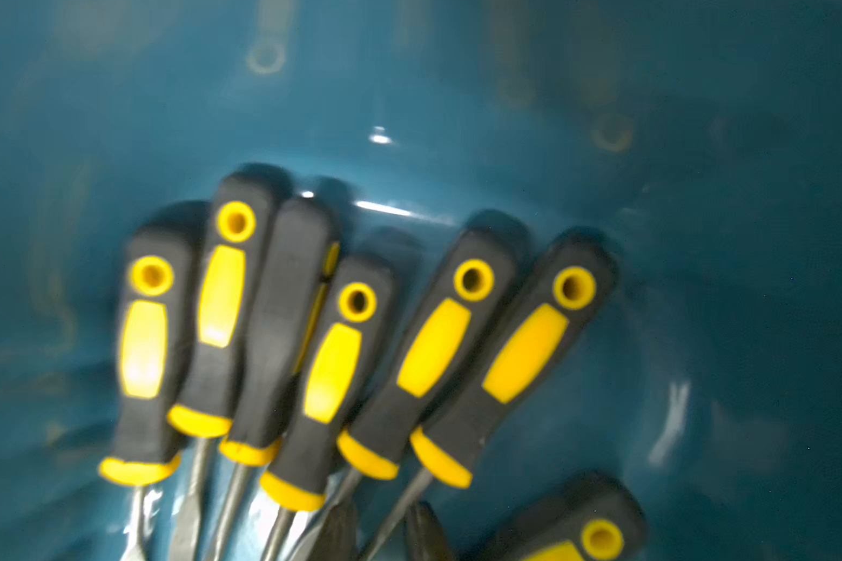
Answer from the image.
fingertips → the file tools at [334, 378]	0.040 meters
